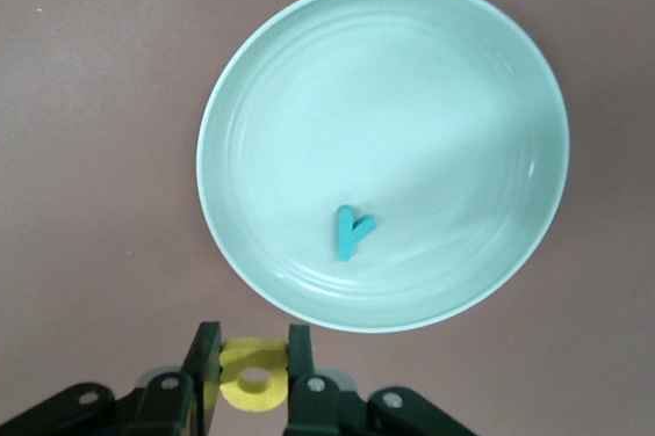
Q: To pick up the blue plate at (390, 99), how wide is it across in centimetres?
A: about 19.6 cm
Q: Along the viewing direction, how far away is the blue plate at (390, 99) in centimetres?
A: about 24.9 cm
